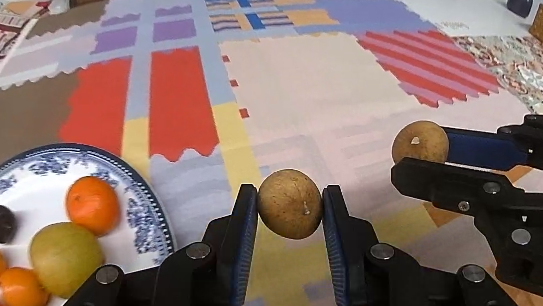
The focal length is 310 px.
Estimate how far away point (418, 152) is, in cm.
13.3
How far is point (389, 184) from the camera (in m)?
0.233
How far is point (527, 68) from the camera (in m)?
0.449
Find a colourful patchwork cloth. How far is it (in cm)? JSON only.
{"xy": [303, 77], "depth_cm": 33.4}
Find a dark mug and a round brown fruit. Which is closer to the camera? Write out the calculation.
Dark mug: at (520, 2), depth ≈ 72.4 cm
Round brown fruit: at (289, 210), depth ≈ 11.0 cm
Depths: 11.0 < 72.4
Closer: round brown fruit
